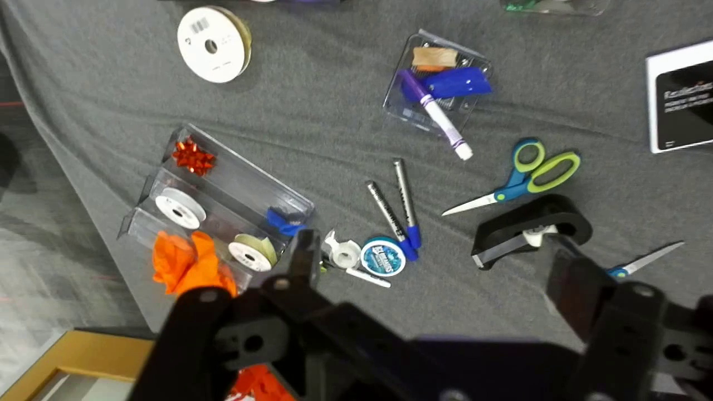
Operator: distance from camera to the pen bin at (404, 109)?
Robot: Around 22.9 inches
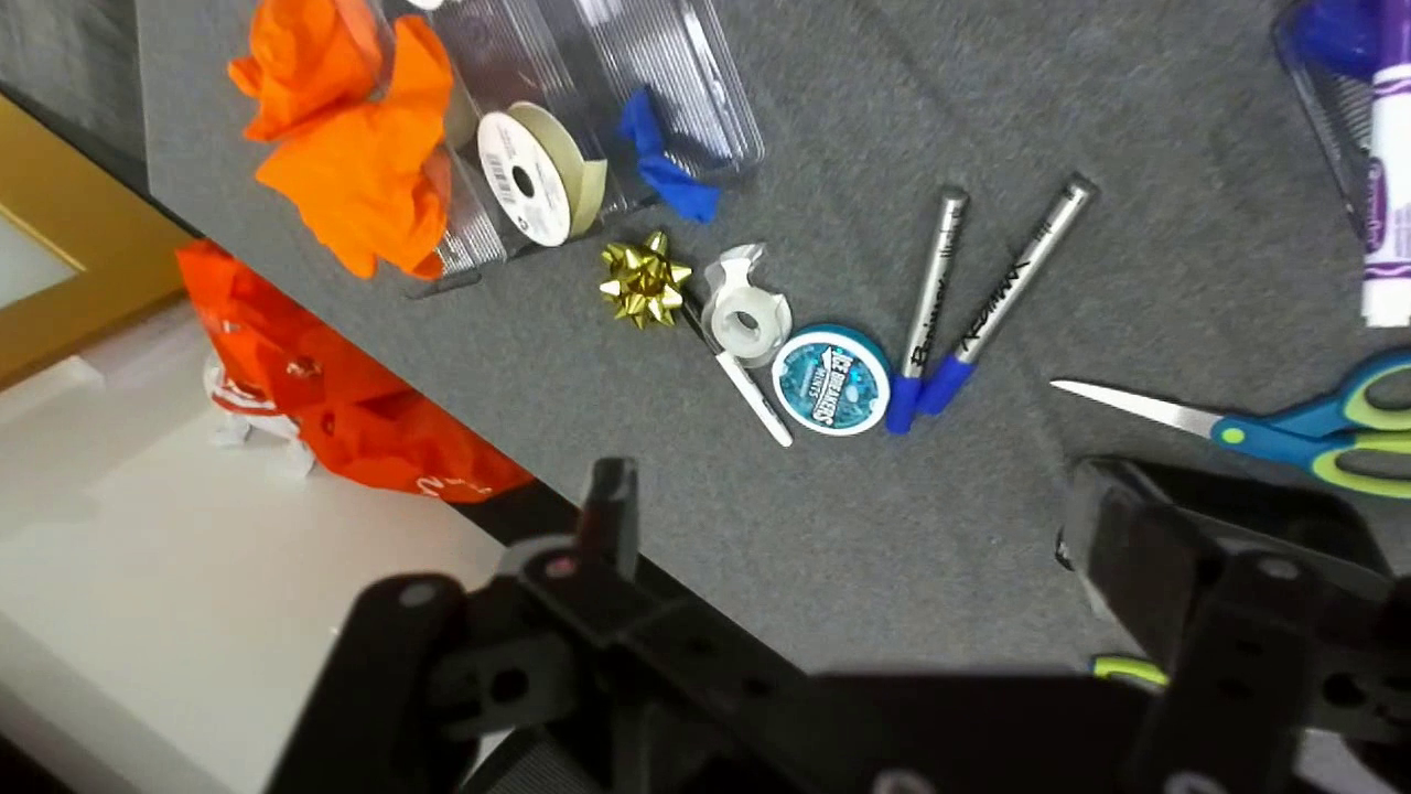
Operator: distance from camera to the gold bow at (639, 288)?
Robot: Around 22.1 inches
